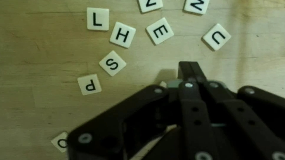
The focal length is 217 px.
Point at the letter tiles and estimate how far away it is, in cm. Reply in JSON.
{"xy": [160, 31], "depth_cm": 19.1}
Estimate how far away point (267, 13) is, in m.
0.191
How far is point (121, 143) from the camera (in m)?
0.087
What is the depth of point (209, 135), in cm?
7.9
